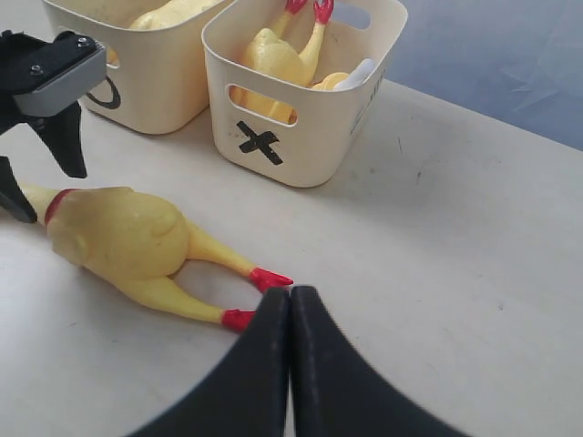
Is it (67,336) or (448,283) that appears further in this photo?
(448,283)

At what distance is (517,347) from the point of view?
41.7 centimetres

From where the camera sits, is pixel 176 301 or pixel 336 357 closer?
pixel 336 357

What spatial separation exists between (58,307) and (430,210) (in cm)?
39.5

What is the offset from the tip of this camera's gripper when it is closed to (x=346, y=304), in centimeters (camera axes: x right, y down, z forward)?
(5.4, 6.8, 30.7)

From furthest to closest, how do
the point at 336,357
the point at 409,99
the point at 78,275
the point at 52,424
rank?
1. the point at 409,99
2. the point at 78,275
3. the point at 52,424
4. the point at 336,357

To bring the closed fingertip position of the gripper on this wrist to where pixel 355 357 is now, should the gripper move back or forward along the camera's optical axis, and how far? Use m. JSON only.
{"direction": "back", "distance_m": 0.038}

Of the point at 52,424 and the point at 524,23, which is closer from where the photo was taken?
the point at 52,424

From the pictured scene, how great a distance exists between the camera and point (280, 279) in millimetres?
424

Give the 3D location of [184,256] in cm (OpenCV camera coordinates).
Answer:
(-9.7, 5.2, 41.4)

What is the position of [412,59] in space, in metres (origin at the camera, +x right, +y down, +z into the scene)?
(0.219, -0.252, 0.811)

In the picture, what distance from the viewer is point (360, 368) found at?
3.06 inches

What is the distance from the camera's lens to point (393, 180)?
55.1 cm

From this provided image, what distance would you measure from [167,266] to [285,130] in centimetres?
17.4

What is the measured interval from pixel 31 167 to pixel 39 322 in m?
0.198

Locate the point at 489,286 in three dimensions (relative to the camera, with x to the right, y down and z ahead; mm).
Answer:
(203, 88, 459)

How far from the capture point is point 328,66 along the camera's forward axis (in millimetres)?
663

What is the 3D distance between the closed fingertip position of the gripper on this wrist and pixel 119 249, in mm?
291

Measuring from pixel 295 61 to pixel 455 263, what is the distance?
0.289m

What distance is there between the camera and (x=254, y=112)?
454mm

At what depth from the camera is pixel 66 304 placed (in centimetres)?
39.8

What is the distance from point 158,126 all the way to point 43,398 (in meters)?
0.314

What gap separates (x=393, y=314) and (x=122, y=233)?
0.256 meters

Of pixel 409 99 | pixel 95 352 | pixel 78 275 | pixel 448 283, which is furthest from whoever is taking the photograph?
pixel 409 99

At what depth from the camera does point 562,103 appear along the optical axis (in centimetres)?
72.0

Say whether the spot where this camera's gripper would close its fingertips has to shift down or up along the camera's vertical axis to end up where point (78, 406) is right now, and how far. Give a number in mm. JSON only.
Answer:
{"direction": "down", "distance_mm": 125}

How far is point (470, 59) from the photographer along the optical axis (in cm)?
75.5
